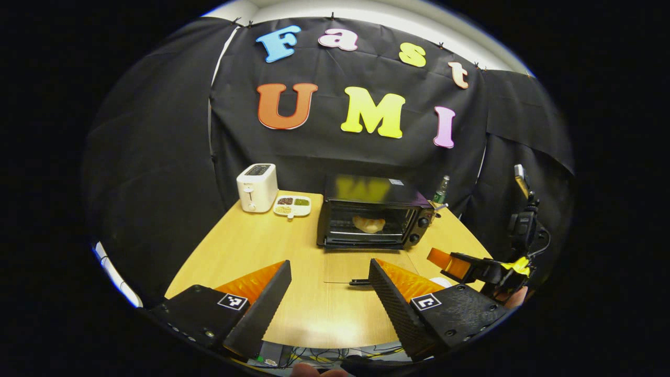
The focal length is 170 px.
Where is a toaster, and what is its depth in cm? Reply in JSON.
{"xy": [256, 187], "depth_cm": 55.0}
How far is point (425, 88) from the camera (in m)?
0.68
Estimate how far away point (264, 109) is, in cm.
68.2
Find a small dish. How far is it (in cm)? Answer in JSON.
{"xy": [292, 206], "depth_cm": 66.1}
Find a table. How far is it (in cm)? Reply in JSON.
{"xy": [246, 246], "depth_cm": 43.9}
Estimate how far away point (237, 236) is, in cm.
46.8
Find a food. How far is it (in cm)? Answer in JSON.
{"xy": [368, 223], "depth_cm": 47.4}
